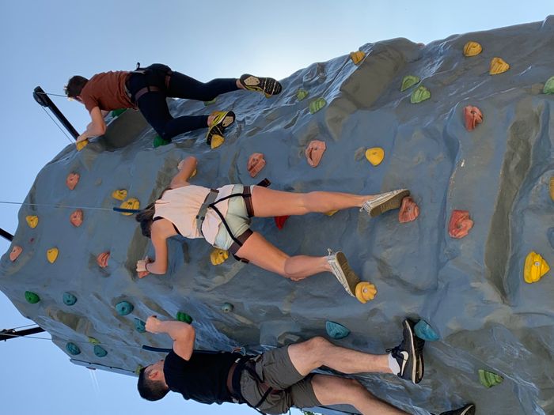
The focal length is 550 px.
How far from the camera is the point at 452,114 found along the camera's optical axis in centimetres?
292

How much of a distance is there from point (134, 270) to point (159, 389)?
2.91 feet

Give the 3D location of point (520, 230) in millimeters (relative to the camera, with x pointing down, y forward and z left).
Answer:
(108, 2602, -1142)

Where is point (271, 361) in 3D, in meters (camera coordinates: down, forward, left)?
(0.90, 3.24, 0.03)

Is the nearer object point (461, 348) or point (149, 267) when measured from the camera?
point (461, 348)

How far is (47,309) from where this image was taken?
449cm

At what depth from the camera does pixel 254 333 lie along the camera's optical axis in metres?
3.69

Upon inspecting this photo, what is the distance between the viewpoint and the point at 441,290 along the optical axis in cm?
268

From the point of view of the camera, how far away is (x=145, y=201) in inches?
162

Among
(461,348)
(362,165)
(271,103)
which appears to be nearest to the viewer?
(461,348)

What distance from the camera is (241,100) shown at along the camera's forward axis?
455cm

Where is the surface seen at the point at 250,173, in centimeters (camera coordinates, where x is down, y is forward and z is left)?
(-23, 374, 18)

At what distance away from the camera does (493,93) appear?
289 centimetres

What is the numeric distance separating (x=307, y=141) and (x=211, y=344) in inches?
65.7

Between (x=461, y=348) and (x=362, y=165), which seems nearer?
(x=461, y=348)

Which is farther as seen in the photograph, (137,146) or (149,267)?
(137,146)

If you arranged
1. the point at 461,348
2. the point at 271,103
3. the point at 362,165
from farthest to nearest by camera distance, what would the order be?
the point at 271,103, the point at 362,165, the point at 461,348

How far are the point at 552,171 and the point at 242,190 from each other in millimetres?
1598

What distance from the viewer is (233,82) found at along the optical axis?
4.13 metres

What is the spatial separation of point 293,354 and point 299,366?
7 cm

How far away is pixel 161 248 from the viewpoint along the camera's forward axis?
11.3 feet

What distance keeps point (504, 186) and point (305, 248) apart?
1196 mm

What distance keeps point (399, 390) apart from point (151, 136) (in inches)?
112
